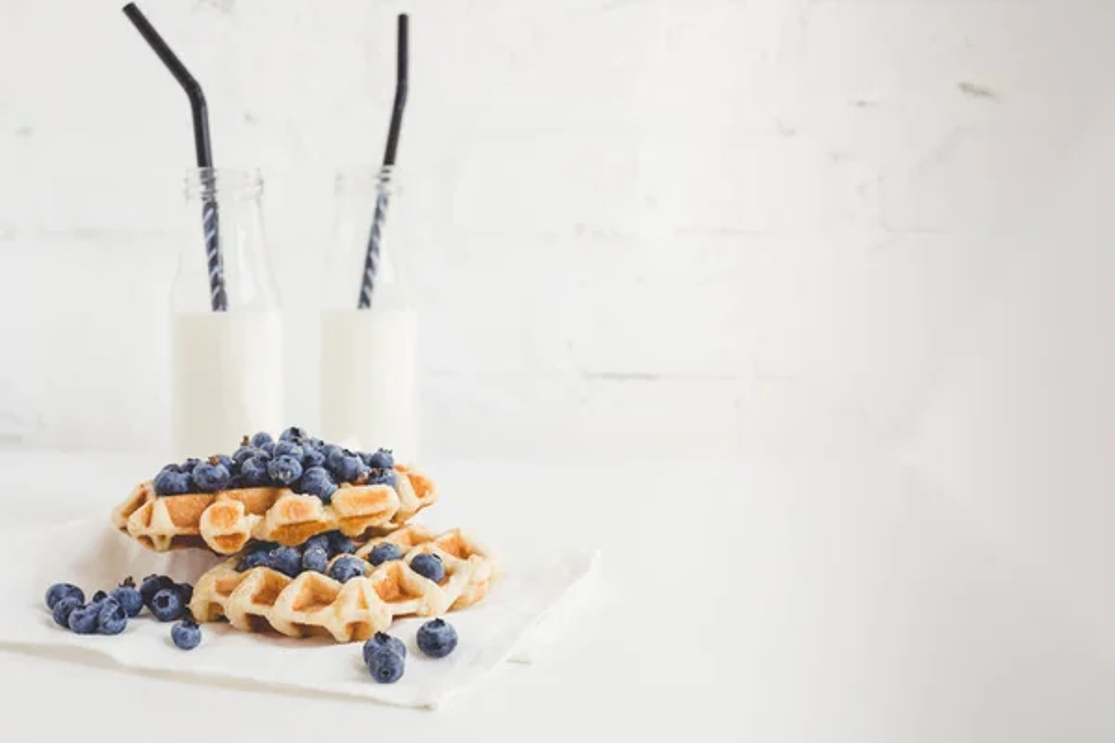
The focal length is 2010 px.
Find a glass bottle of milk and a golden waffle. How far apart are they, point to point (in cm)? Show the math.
Glass bottle of milk: at (368, 316), depth ≈ 90.5 cm
Golden waffle: at (268, 513), depth ≈ 69.8 cm
Gap in the image plane ≈ 7.6 cm
Depth gap = 90.5 - 69.8 = 20.7 cm
Distance = sqrt(gap in the image plane^2 + depth gap^2) = sqrt(7.6^2 + 20.7^2) = 22.1 cm
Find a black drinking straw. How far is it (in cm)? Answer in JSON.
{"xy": [389, 162], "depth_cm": 90.9}
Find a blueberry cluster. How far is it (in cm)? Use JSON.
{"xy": [279, 467], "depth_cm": 70.8}
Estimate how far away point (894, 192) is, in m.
1.032
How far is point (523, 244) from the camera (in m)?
1.047
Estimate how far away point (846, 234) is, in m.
1.035
